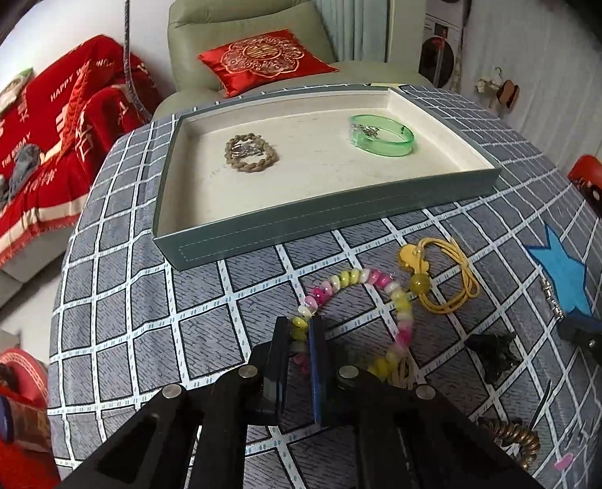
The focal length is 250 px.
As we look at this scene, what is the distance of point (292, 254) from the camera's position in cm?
15.8

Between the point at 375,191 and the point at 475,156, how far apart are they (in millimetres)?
154

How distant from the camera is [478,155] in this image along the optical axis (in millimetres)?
193

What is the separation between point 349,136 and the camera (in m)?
0.246

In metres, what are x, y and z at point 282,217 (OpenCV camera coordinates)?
(-0.011, -0.016, 0.141)

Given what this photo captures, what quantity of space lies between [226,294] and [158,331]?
5.1 cm

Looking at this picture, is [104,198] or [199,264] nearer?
[199,264]

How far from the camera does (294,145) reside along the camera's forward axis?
234 millimetres

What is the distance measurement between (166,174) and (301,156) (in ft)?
0.396

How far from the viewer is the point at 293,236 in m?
0.160

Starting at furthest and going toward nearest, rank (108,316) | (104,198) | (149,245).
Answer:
1. (104,198)
2. (149,245)
3. (108,316)

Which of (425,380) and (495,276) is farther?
(495,276)

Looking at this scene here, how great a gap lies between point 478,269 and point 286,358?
0.483ft

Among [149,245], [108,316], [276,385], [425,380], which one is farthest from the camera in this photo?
[149,245]

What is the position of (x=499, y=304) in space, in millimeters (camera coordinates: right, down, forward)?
(137, 38, 126)

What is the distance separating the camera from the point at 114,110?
0.519 metres

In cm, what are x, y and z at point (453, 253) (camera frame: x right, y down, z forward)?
(10.4, 0.5, 14.6)

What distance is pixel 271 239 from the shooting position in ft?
0.507

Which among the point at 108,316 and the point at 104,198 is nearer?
the point at 108,316

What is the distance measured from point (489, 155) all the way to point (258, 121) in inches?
10.48

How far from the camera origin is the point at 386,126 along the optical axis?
25.7cm

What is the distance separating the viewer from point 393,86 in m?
0.408

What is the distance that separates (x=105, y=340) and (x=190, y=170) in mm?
170
